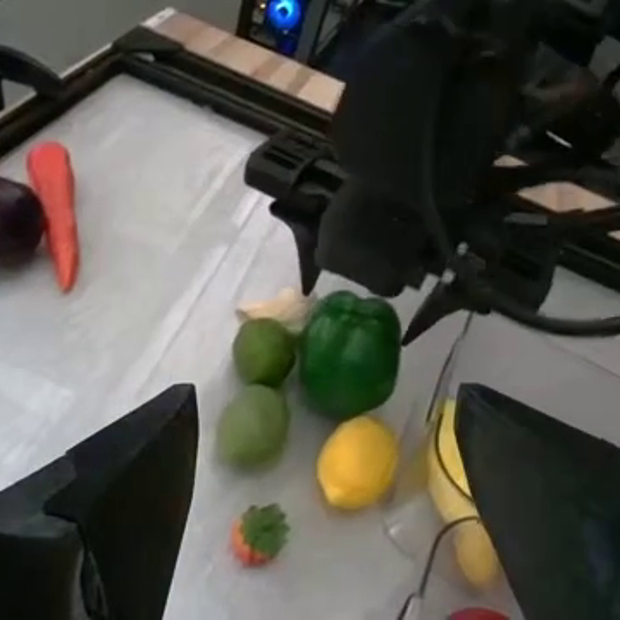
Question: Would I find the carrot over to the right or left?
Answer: Left.

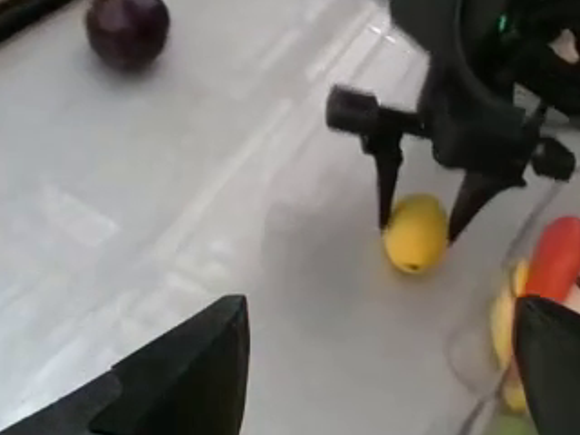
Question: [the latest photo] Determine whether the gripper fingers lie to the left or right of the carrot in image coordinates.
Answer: Left.

